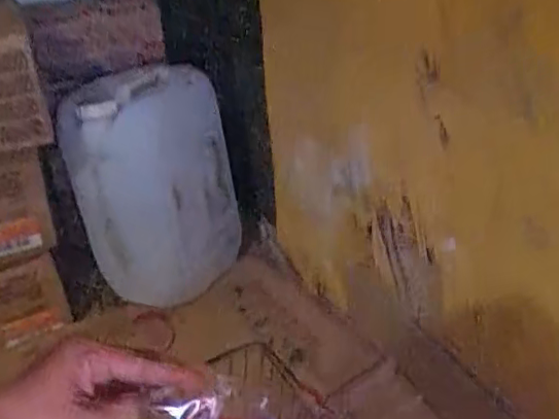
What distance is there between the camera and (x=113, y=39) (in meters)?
1.37

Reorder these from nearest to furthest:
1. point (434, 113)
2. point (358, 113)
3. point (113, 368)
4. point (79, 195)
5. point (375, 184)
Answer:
point (113, 368), point (434, 113), point (358, 113), point (375, 184), point (79, 195)

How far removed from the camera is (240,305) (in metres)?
1.30

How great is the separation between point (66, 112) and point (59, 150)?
72 millimetres

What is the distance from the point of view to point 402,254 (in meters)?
1.05

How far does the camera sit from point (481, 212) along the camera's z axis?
3.555 ft

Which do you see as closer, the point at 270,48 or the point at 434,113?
the point at 434,113

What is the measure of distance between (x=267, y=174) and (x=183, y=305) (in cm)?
33.8

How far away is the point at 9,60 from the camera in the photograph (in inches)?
38.06

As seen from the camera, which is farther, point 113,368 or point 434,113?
point 434,113

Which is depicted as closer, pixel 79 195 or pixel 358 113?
pixel 358 113

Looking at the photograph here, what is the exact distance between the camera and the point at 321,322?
117.3 cm

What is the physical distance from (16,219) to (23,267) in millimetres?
115

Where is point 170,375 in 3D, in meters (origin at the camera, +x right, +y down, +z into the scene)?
(-0.066, 0.101, 0.382)

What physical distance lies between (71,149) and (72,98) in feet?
0.31

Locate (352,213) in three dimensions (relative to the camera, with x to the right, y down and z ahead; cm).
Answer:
(14.8, 0.8, 125.2)

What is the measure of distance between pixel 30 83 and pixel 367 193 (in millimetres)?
592

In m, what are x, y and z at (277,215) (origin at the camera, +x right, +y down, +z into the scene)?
(-0.004, 0.015, 1.483)

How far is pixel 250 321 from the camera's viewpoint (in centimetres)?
129.4

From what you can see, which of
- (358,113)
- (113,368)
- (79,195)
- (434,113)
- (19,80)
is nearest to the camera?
(113,368)

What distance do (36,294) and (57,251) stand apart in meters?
0.10

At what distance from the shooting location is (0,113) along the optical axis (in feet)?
3.23

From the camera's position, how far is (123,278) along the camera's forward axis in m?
1.37
